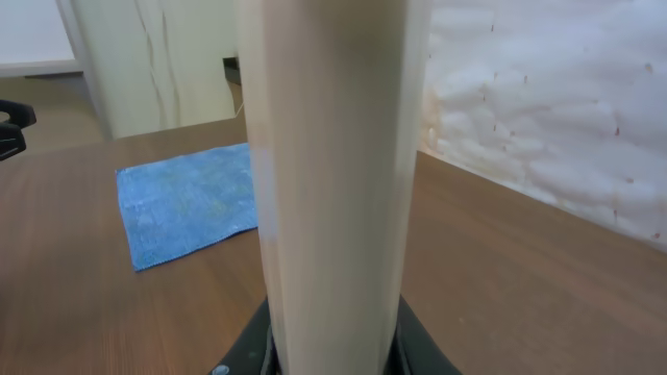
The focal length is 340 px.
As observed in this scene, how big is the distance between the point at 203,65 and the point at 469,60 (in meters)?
1.311

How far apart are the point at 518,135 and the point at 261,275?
0.400 metres

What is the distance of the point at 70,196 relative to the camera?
508 millimetres

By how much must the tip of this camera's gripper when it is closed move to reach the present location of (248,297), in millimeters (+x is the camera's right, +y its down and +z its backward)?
(-79, 72, -226)

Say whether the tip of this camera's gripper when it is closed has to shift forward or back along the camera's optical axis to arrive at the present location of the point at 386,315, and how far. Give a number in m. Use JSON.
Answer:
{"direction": "back", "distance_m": 0.036}

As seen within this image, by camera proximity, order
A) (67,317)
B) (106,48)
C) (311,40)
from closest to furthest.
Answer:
(311,40) → (67,317) → (106,48)

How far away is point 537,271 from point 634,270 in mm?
99

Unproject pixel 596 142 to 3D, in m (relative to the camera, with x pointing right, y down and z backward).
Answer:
(0.320, -0.058, -0.408)

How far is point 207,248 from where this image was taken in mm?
392

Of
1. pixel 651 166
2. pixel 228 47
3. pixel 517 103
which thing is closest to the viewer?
pixel 651 166

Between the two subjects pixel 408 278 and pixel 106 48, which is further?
pixel 106 48

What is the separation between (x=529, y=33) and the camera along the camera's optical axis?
17.38 inches

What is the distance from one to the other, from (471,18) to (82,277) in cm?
59.9

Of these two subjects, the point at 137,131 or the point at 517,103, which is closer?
the point at 517,103

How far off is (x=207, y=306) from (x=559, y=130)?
46.5 cm

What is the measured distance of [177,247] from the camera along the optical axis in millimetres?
392

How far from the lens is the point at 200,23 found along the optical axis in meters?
1.442

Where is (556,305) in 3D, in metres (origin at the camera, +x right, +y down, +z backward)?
(0.207, 0.106, -0.311)

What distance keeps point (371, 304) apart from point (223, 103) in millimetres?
1726

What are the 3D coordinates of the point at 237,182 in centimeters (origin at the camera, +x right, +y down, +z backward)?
(-14.7, -1.1, -53.4)

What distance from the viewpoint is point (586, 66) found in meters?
0.399

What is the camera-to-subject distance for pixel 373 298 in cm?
6.0

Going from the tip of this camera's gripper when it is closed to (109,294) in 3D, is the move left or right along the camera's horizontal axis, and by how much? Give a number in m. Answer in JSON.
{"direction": "left", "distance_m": 0.215}

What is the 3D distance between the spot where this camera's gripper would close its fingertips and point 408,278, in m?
0.265

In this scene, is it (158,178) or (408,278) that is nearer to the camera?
(408,278)

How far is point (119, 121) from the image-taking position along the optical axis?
1.329 metres

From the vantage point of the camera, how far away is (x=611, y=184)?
0.406m
